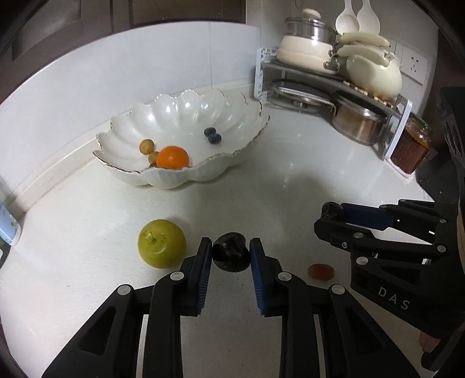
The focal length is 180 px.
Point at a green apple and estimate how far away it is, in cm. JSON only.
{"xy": [161, 247], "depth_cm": 14.4}
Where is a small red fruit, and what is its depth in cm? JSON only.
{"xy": [321, 271], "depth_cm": 15.5}
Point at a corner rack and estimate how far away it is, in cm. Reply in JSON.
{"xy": [334, 78], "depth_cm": 30.1}
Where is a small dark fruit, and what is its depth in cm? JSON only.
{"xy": [231, 256], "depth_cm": 11.5}
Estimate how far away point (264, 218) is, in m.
0.212
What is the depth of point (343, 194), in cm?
23.8
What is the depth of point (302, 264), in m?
0.172
